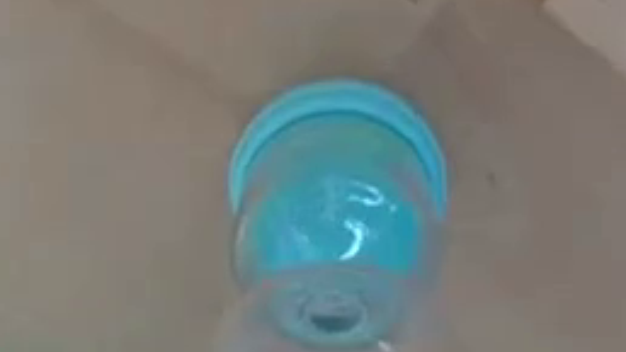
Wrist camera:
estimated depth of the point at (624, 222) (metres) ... 0.17
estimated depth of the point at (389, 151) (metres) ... 0.14
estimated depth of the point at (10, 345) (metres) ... 0.19
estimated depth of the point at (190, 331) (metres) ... 0.18
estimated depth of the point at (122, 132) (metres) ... 0.16
